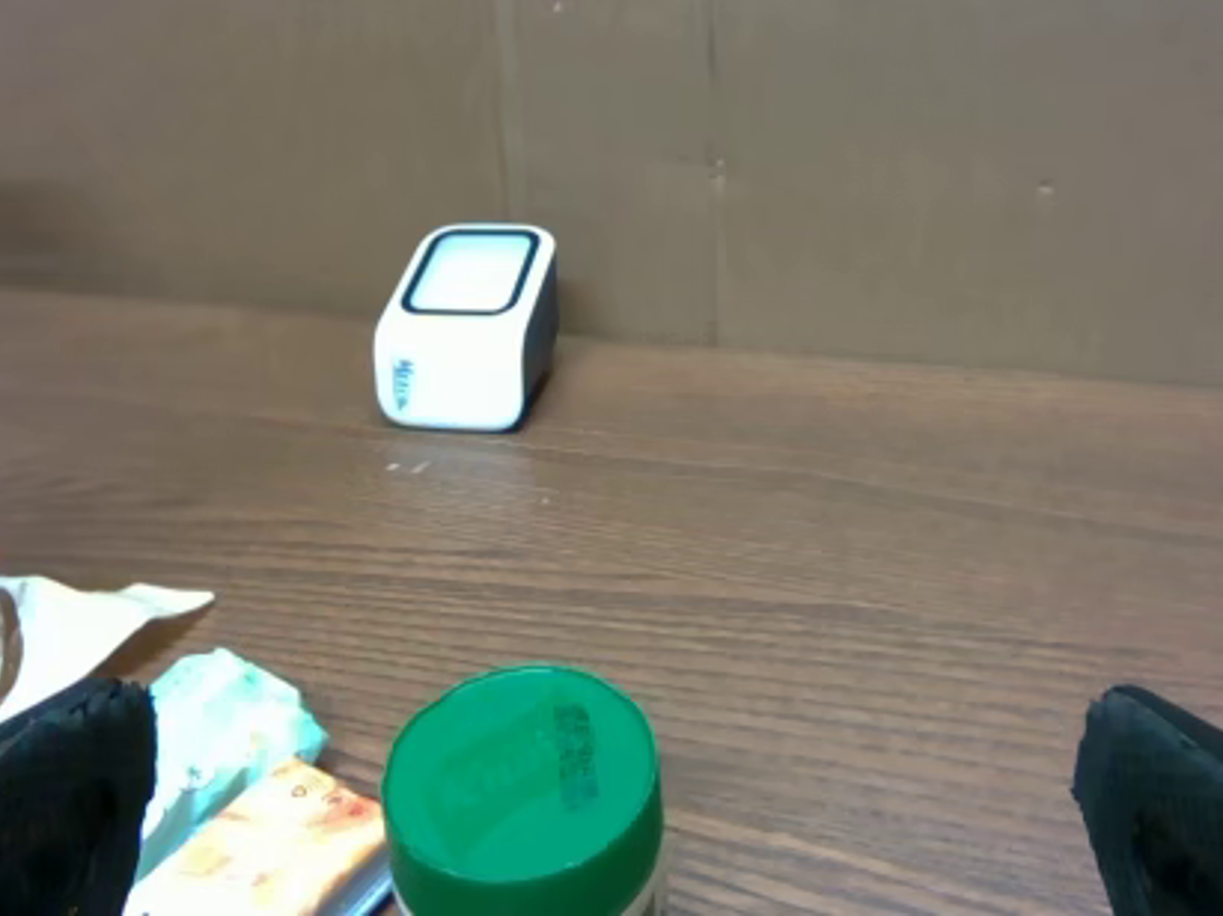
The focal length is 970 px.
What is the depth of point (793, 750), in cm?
33.3
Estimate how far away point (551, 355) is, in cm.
61.9
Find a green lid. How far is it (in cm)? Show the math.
Position in the image: (522, 795)
Edges: (382, 791), (659, 791)
Apparent span = 659 - 382 = 277 px
Actual span ≈ 6.4 cm
Depth = focal length × actual span / apparent span = 970 × 6.4 / 277 = 22.4 cm
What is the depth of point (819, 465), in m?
0.508
